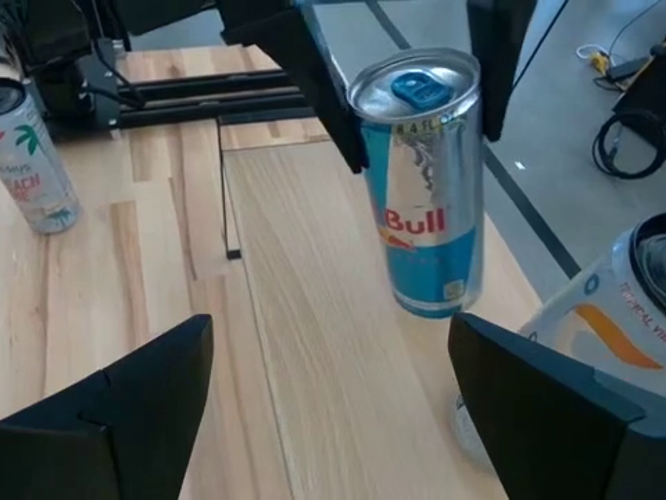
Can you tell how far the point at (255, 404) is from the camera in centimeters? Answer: about 39.4 centimetres
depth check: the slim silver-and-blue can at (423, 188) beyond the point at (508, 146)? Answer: no
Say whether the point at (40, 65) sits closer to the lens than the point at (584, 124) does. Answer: yes
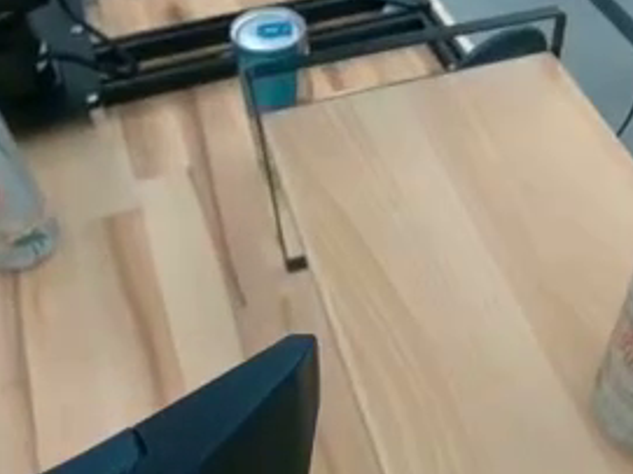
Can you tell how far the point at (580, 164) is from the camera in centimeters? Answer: about 42.0 centimetres
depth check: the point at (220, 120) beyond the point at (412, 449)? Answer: yes
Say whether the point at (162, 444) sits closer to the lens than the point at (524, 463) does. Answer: yes
